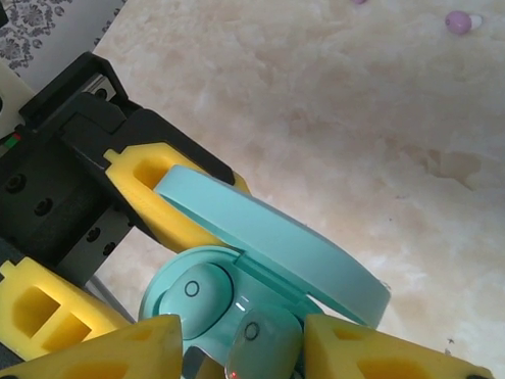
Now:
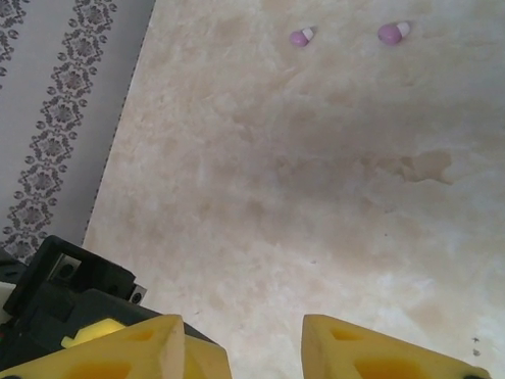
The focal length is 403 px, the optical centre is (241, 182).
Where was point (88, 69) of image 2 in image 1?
out of view
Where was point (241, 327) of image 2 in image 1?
hidden
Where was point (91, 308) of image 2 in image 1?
moved
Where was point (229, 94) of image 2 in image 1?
[258, 26]
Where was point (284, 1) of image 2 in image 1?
out of view
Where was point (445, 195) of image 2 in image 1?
[463, 199]
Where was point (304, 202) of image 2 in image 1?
[312, 163]
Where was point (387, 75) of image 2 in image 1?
[440, 63]
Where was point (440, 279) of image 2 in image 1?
[433, 276]
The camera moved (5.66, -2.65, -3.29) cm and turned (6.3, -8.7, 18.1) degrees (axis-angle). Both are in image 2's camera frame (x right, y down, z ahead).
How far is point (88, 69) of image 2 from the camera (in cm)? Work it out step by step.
Match in image 1: out of view, so can't triangulate
Depth by eye ≈ 70.1 cm
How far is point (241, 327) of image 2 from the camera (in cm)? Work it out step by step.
Match in image 1: hidden, so can't triangulate
Depth by eye ≈ 40.9 cm
